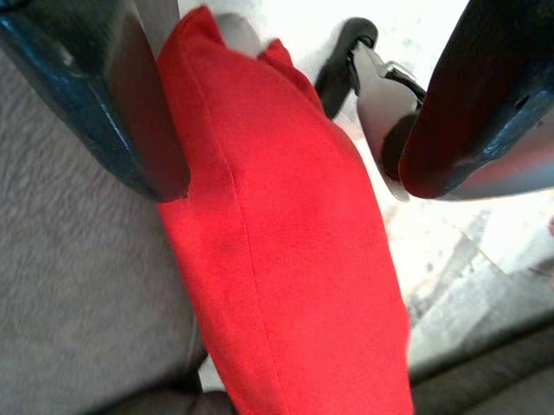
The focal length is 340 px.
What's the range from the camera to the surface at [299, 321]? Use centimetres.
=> Around 12.3 centimetres.
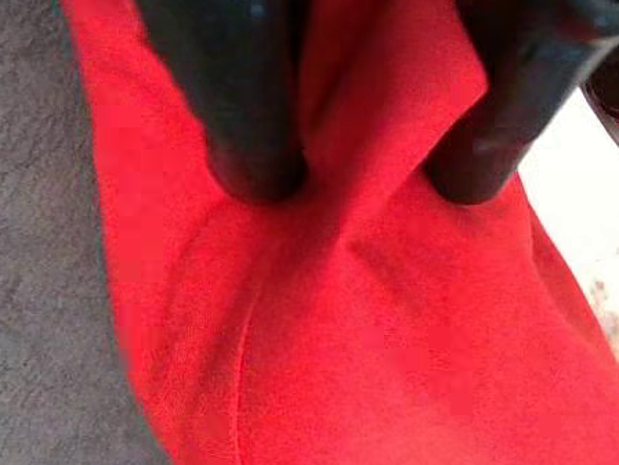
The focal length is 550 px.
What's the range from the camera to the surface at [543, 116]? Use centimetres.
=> Around 6.5 centimetres.
